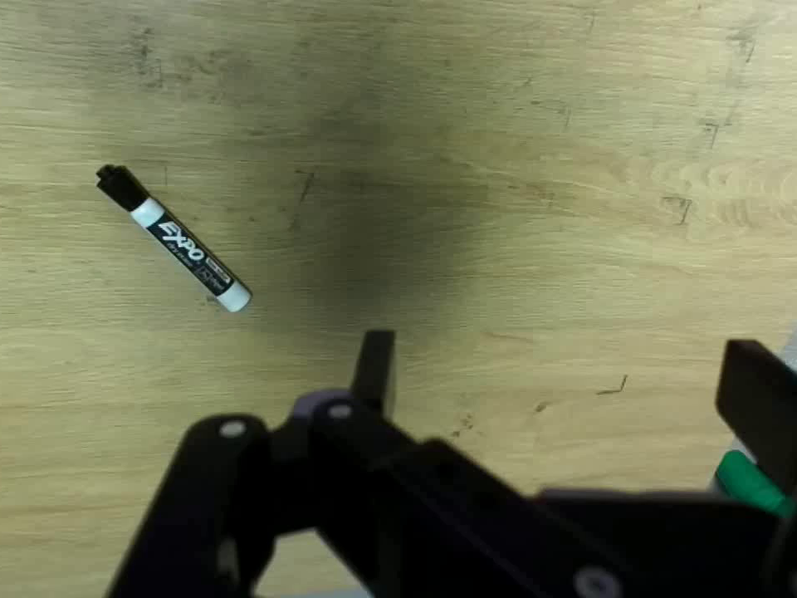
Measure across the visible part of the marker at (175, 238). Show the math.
Physical size ≈ 12.5 cm
Endpoints: (102, 168), (246, 305)
Size in the image = √((246 - 102)² + (305 - 168)²) = 199 px
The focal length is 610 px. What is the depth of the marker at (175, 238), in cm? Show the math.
Distance = focal length · physical size / size in the image = 610 · 12.5 / 199 = 38.3 cm
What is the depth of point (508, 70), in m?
0.398
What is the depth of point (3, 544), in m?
0.507
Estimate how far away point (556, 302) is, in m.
0.511
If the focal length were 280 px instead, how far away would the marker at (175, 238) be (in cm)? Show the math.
Distance = focal length · physical size / size in the image = 280 · 12.5 / 199 = 17.6 cm
